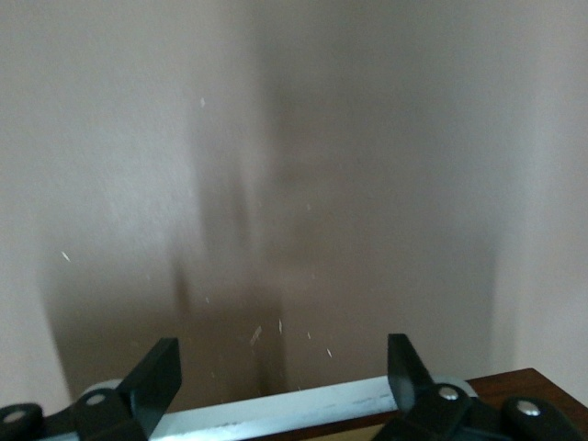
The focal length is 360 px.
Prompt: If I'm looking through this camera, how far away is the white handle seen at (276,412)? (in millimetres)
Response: 147 millimetres

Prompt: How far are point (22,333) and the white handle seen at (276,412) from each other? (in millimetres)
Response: 221 millimetres

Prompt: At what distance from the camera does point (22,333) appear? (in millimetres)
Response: 257 millimetres

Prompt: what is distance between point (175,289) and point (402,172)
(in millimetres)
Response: 196 millimetres

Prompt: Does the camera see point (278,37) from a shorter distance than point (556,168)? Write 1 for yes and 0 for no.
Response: 1

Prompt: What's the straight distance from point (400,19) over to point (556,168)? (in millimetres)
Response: 181 millimetres

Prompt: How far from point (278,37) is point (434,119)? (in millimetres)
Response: 130 millimetres

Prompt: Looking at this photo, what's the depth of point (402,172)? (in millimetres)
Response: 276 millimetres

